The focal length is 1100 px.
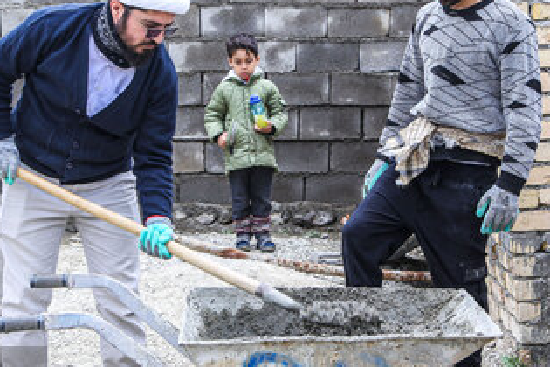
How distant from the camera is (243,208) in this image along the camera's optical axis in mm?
7682

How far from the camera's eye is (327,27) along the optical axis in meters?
8.20

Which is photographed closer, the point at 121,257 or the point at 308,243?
the point at 121,257

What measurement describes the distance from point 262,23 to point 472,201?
432 cm

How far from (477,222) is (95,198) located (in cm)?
143

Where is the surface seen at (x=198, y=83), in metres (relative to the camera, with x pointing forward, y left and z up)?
(8.13, 0.57, 0.74)

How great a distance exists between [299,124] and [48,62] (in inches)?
175

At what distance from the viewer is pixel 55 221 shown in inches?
164

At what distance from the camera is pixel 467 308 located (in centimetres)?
361

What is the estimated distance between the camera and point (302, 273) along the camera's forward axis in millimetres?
6467

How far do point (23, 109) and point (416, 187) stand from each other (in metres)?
1.50

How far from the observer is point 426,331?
3.71 metres

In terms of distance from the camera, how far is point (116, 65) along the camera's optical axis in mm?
4005

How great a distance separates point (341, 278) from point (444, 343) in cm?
304

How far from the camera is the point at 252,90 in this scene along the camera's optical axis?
769 cm

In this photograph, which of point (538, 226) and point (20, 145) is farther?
point (538, 226)

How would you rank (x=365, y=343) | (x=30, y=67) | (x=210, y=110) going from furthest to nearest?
(x=210, y=110), (x=30, y=67), (x=365, y=343)

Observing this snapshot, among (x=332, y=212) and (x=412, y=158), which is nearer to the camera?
(x=412, y=158)

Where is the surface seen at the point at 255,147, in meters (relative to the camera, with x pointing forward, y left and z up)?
(7.60, 0.13, 0.25)

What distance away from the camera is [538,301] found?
509 centimetres

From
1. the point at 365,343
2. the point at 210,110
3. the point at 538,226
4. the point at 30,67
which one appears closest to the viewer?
the point at 365,343

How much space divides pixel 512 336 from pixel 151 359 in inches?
90.9

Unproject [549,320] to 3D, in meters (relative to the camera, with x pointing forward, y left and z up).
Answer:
(5.11, -1.24, -0.62)
